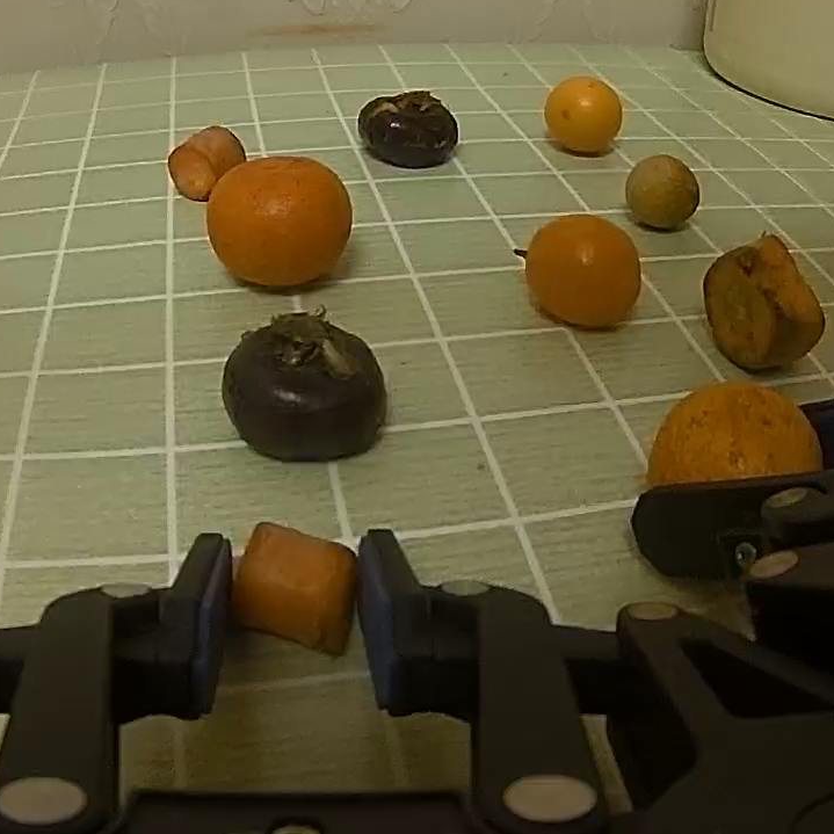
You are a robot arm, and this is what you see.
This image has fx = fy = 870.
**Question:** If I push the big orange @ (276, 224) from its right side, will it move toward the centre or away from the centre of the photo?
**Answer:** away from the centre

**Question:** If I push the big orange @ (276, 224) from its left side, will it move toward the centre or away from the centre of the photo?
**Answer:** toward the centre

